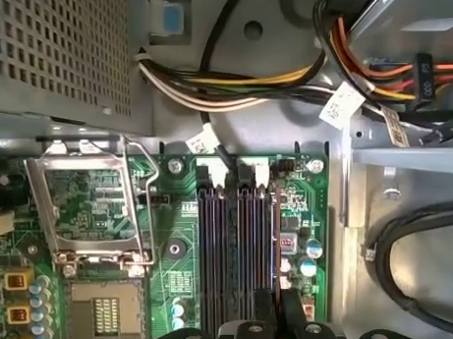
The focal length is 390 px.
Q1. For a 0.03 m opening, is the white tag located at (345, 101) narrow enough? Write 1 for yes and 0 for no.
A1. 1

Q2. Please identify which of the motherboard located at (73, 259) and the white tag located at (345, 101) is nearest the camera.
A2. That would be the white tag.

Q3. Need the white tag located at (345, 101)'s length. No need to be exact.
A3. It's about 0.02 m long.

